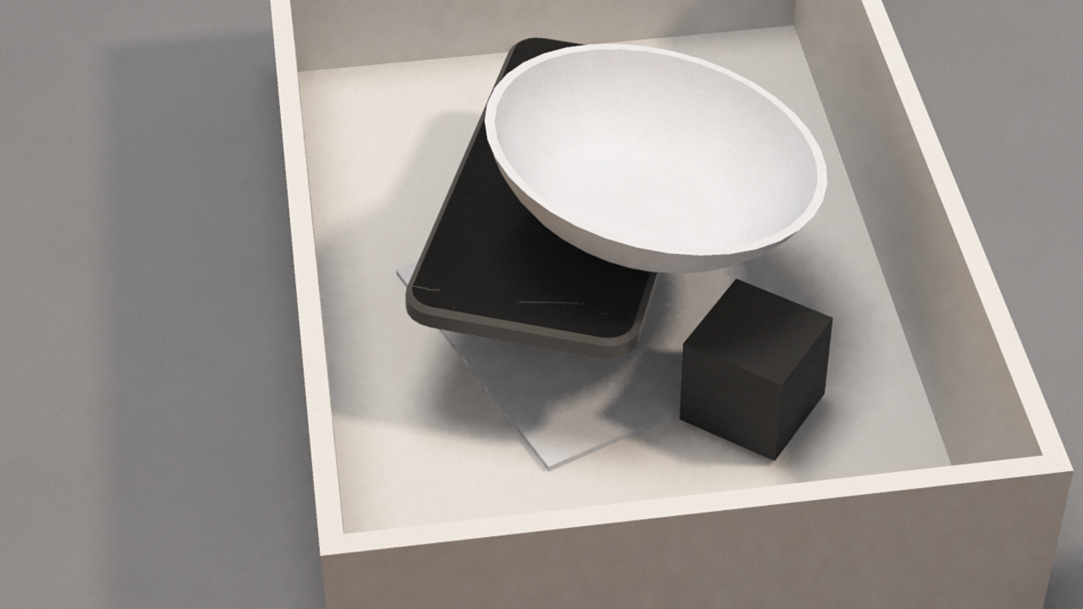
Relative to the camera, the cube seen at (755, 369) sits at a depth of 69.0 cm.
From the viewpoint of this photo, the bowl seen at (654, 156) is 74.6 cm away.
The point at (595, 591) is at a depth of 61.9 cm.
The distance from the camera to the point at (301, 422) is 72.9 cm.
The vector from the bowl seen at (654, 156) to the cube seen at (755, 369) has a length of 9.2 cm.
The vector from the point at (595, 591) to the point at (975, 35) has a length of 34.2 cm.
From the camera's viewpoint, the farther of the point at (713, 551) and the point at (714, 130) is the point at (714, 130).
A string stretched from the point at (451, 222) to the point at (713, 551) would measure 16.2 cm.
